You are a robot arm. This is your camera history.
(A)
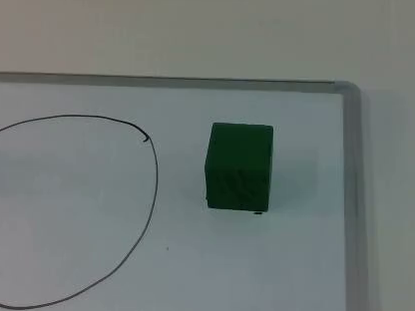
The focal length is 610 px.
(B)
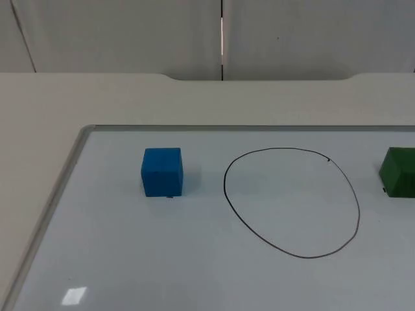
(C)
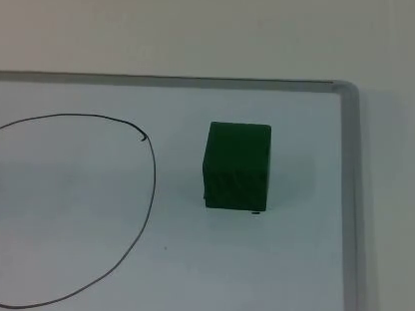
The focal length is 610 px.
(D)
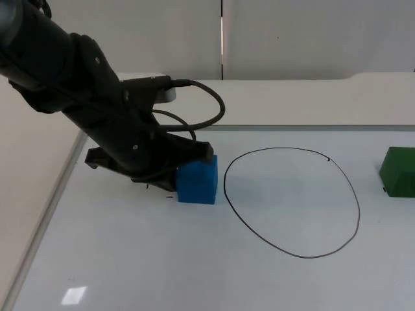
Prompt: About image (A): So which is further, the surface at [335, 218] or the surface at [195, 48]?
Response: the surface at [195, 48]

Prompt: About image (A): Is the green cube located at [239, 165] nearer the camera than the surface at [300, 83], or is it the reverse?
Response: the green cube located at [239, 165]

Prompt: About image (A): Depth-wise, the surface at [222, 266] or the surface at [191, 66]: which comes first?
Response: the surface at [222, 266]

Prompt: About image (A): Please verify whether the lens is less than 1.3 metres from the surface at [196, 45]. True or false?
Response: true

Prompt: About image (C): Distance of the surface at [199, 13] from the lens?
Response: 0.697 metres

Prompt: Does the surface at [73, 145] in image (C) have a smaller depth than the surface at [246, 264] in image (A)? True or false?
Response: false

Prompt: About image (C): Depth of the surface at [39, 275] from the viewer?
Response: 0.454 metres

